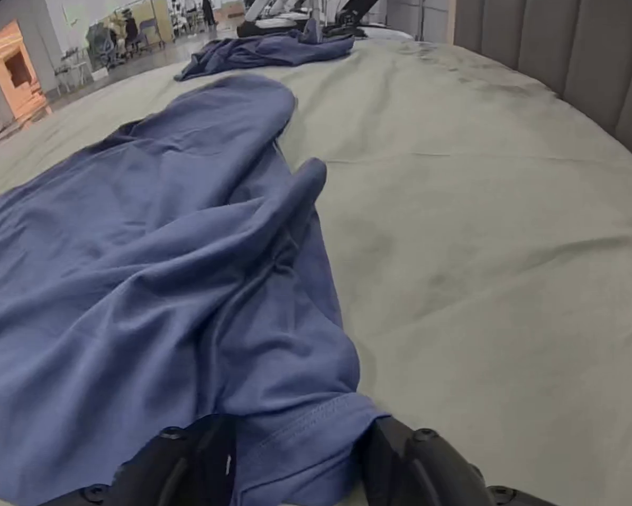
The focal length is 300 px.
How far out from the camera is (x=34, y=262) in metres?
0.209

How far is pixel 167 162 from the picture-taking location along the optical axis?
1.019ft

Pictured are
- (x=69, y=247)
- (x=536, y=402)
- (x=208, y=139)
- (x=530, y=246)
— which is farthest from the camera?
(x=208, y=139)

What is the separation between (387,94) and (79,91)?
6.220m

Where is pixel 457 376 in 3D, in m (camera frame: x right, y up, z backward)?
(0.062, -0.051, -0.114)

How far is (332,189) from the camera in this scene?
20.4 cm

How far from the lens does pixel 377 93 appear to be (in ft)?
1.146

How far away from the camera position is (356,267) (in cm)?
15.7

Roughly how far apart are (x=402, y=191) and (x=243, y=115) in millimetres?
240

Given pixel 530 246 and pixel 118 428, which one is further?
pixel 530 246

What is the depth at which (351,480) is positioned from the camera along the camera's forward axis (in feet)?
0.392

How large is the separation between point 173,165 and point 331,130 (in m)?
0.173

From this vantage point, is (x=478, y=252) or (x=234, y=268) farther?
(x=234, y=268)

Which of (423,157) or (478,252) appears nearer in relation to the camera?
(478,252)

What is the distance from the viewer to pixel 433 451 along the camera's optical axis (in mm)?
92

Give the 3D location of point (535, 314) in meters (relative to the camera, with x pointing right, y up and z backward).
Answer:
(0.120, -0.028, -0.134)

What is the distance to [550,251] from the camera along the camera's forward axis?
0.541ft

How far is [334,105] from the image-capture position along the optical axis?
1.040 feet

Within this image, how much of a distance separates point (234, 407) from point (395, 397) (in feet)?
0.283

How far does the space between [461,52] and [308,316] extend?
35.32 inches

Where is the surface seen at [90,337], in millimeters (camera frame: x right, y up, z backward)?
(-154, -53, -161)

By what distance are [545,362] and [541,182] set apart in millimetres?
182

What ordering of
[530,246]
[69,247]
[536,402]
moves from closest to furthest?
[536,402] < [530,246] < [69,247]
